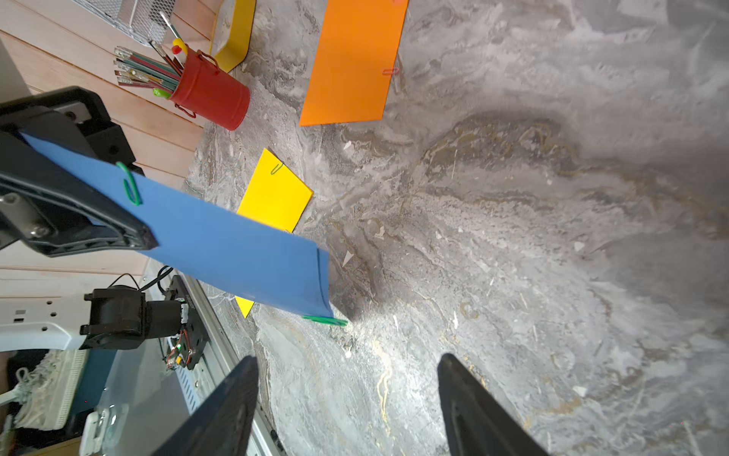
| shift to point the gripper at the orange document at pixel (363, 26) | 0.6 in to the right; 6.2 in up |
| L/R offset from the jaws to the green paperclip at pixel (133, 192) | 4.0 in to the left |
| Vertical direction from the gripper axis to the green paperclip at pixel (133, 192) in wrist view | up |
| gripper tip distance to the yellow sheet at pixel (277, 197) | 13.1 in |
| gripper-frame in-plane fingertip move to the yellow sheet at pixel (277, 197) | 4.6 in to the left; 2.1 in down |
